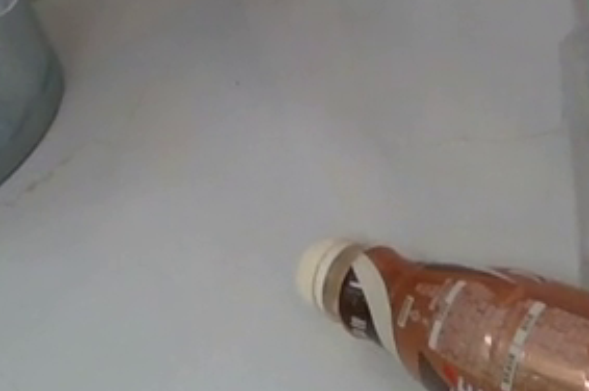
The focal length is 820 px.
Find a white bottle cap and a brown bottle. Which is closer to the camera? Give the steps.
White bottle cap: pixel (317, 263), depth ≈ 33.2 cm
Brown bottle: pixel (567, 377), depth ≈ 23.9 cm
Compare the depths: 23.9 < 33.2
Closer: brown bottle
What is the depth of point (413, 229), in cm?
37.2
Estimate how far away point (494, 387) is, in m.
0.255
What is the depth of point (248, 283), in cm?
37.3
